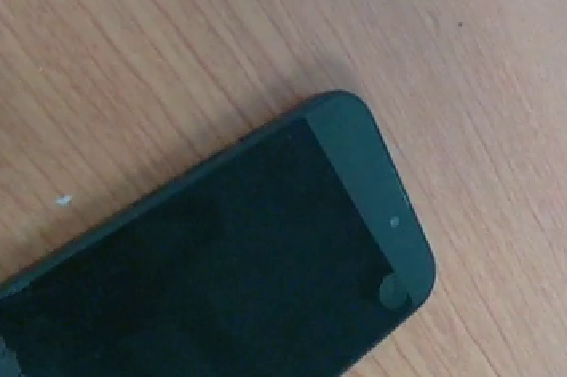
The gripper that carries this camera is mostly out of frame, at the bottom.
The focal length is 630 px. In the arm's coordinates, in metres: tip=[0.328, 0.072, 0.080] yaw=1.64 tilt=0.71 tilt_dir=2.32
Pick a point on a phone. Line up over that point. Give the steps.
Phone: pixel (179, 328)
Spot straight below the gripper: (168, 291)
Error right in the image ≈ 0.002 m
Error up in the image ≈ -0.009 m
Image right, in the arm's axes = (cos(yaw), sin(yaw)) = (cos(1.64), sin(1.64)) = (-0.069, 0.998)
Image up, in the arm's axes = (-sin(yaw), cos(yaw)) = (-0.998, -0.069)
Move = error right * image right + error up * image up = 0.002 * (-0.069, 0.998) + (-0.009) * (-0.998, -0.069) = (0.009, 0.003) m
New position = tip + move = (0.328, 0.072) + (0.009, 0.003) = (0.337, 0.075) m
Distance to move = sqrt(0.009^2 + 0.003^2) = 0.009 m
Lined up already (within 0.02 m)? 0.009 < 0.02, so yes
